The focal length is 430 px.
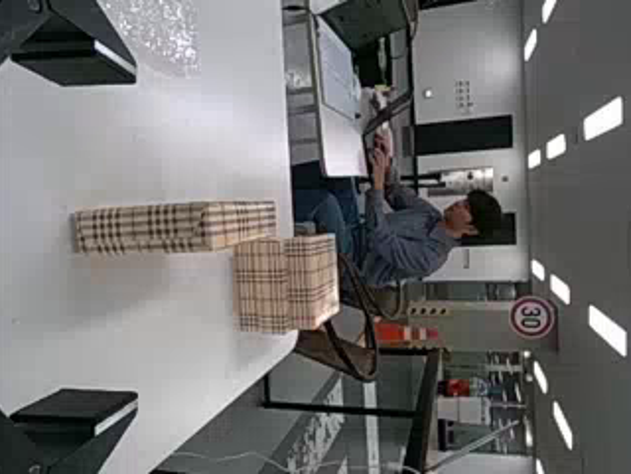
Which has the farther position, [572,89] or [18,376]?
[572,89]

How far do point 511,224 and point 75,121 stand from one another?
8.083 m

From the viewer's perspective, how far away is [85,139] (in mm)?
311

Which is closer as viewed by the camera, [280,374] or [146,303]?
[146,303]

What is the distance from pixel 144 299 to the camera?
1.183 feet

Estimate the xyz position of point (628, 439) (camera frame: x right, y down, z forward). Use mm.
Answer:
(3124, 2026, 4065)

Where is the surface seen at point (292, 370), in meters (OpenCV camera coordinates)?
(-0.136, 0.827, 2.670)

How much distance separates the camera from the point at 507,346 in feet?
22.551

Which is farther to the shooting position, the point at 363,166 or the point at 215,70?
the point at 363,166

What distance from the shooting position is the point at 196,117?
1.448ft

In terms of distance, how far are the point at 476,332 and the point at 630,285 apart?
3386 mm

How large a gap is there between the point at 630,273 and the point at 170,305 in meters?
4.663

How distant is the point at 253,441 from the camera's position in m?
2.128

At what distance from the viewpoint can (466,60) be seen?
290.97 inches

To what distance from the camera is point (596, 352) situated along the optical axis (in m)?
4.770

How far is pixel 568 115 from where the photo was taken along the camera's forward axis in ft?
17.549

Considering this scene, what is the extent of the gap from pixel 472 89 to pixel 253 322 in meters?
7.952

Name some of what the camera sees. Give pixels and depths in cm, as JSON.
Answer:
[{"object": "box", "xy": [174, 228], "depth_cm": 26.8}]
